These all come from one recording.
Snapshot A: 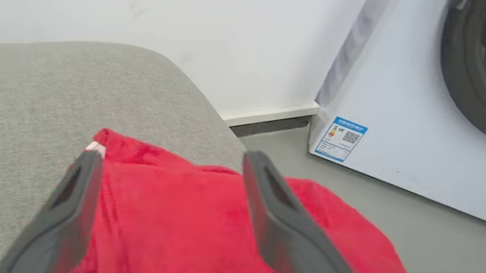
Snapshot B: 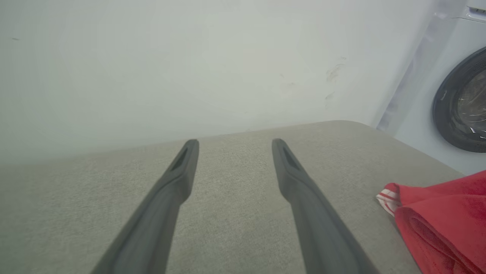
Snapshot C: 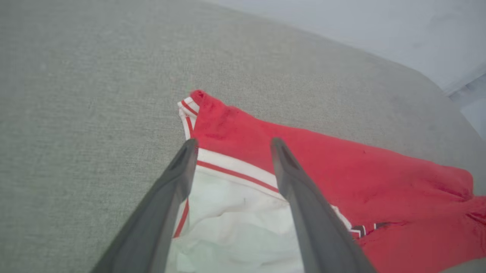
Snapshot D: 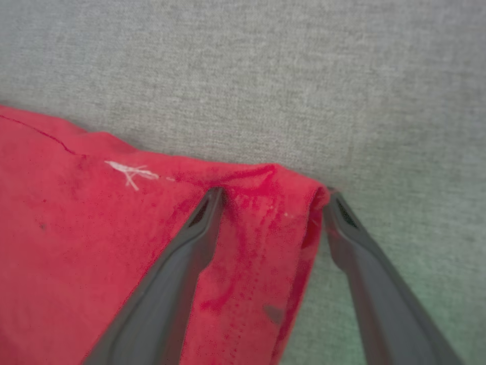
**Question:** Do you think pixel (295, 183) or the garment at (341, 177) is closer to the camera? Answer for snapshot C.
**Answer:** Of pixel (295, 183) and the garment at (341, 177), the shallower in depth is pixel (295, 183).

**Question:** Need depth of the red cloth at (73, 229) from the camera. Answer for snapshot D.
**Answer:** The camera is separated from the red cloth at (73, 229) by 4.9 in.

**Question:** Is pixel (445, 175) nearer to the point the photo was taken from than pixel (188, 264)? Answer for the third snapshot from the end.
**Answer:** No

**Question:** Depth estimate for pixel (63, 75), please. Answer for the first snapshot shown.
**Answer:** Judging by eye, pixel (63, 75) is 12.2 in from the camera.

